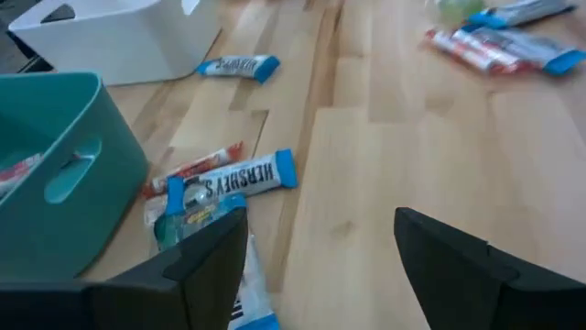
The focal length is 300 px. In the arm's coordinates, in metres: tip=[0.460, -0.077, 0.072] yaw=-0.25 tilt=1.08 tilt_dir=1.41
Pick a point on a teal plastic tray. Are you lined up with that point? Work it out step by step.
Teal plastic tray: at (61, 120)
Where the gripper would land if it went straight down: (336, 288)
Offset right in the picture ≈ -0.223 m
Offset up in the picture ≈ 0.143 m
Picture right, in the arm's axes = (cos(yaw), sin(yaw)) = (cos(-0.25), sin(-0.25)) = (0.969, -0.247)
Picture up, in the arm's axes = (-sin(yaw), cos(yaw)) = (0.247, 0.969)
Move = offset right · picture right + offset up · picture up = -0.223 · (0.969, -0.247) + 0.143 · (0.247, 0.969) = (-0.181, 0.194) m
New position = tip + move = (0.460, -0.077) + (-0.181, 0.194) = (0.279, 0.117) m
Length of the move = √((-0.181)² + 0.194²) = 0.265 m
Lined up (within 0.02 m)? 0.265 ≥ 0.02, so no
